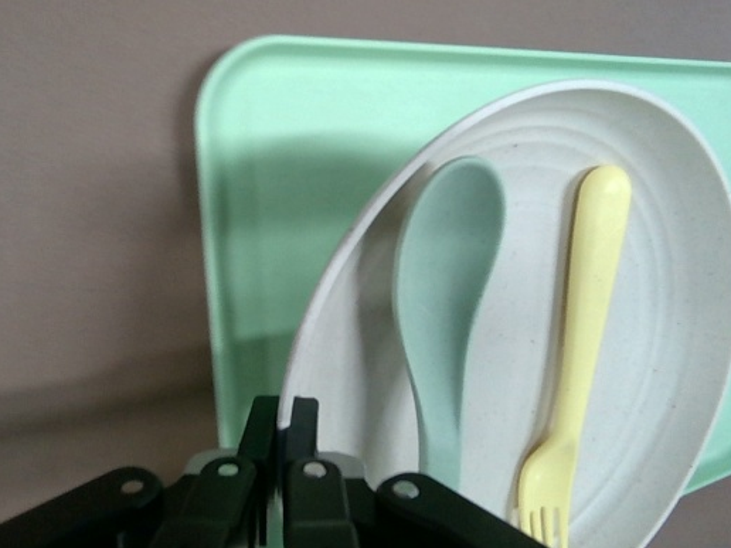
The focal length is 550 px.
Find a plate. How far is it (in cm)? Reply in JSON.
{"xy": [665, 361], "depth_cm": 21.1}
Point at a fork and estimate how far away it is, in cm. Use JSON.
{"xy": [605, 189], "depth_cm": 17.9}
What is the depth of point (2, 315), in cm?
18.8
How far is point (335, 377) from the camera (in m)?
0.16
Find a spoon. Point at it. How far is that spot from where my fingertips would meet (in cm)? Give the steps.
Where the fingertips would meet: pixel (284, 451), depth ~ 16.4 cm
Spoon: pixel (454, 223), depth ~ 14.9 cm
Forward = object depth - fingertip depth = 14.9 - 16.4 = -1.5 cm
Right of the fingertips ~ 4.7 cm
Down from the fingertips ~ -6.8 cm
Total distance = sqrt(forward**2 + right**2 + down**2) = sqrt((-1.5)**2 + 4.7**2 + (-6.8)**2) = 8.4 cm
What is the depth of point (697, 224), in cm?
19.6
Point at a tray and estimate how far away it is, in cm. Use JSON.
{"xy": [306, 121], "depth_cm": 22.8}
